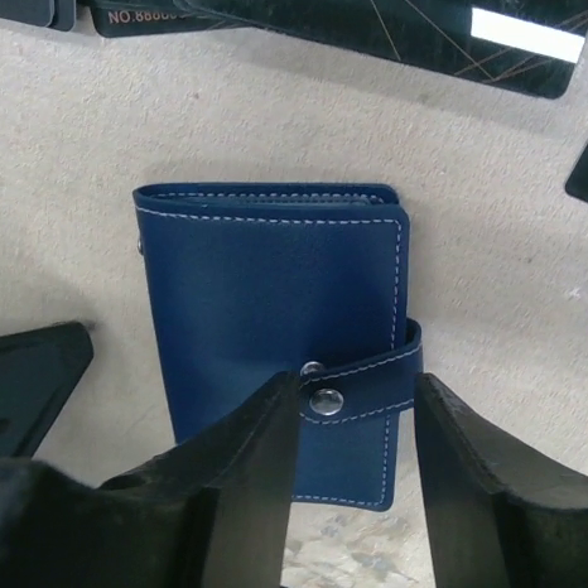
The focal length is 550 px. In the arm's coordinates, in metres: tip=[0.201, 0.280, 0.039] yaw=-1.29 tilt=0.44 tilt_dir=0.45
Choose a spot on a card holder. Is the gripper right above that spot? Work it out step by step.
Card holder: pixel (276, 259)
Where the gripper would land: (357, 382)
Offset right in the image ≈ -0.022 m
Offset up in the image ≈ 0.033 m
Image right, in the arm's axes = (cos(yaw), sin(yaw)) = (cos(-1.29), sin(-1.29)) = (0.277, -0.961)
Image up, in the arm's axes = (-sin(yaw), cos(yaw)) = (0.961, 0.277)
Move = offset right × image right + offset up × image up = -0.022 × (0.277, -0.961) + 0.033 × (0.961, 0.277) = (0.026, 0.030) m
New position = tip + move = (0.201, 0.280) + (0.026, 0.030) = (0.227, 0.310) m
Distance to move = √(0.026² + 0.030²) = 0.040 m
Lined up (within 0.02 m)? 0.040 ≥ 0.02, so no
